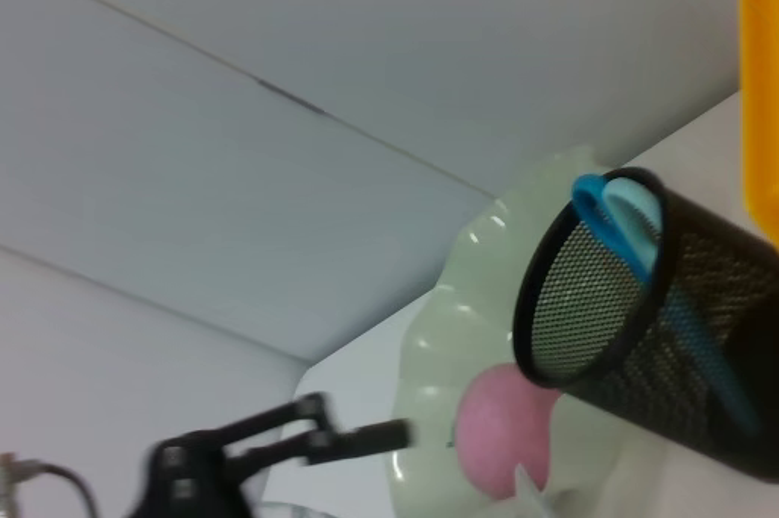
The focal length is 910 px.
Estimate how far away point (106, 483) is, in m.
0.857
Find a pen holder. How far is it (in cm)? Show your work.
Position in the image: (688, 335)
Edge pixels: (659, 435), (746, 232)
Size in the image = sqrt((746 - 659)^2 + (435 - 232)^2) = 221 px
True size ≈ 7.6 cm
Depth = focal length * true size / size in the image = 910 * 7.6 / 221 = 31.3 cm
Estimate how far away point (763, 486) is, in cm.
34.4
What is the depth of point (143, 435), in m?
0.881
